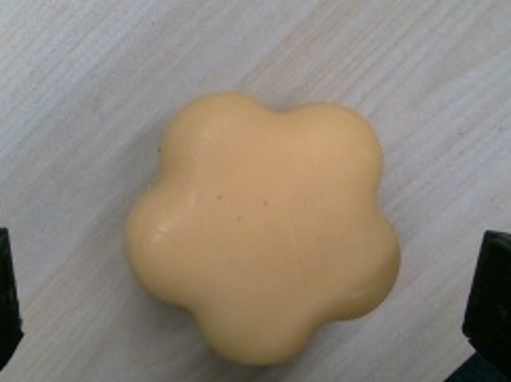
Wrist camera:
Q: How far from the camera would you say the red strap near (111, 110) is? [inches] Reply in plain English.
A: No red strap in view, so I can't say.
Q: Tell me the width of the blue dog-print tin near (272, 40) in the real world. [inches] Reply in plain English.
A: No blue dog-print tin in view, so I can't say.
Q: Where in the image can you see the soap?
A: (262, 224)
